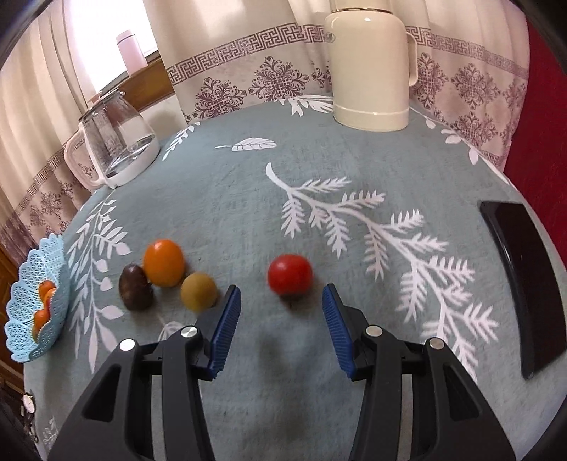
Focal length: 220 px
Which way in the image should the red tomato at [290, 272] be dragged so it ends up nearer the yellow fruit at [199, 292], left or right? left
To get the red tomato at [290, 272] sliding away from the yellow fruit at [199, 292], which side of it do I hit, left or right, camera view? left
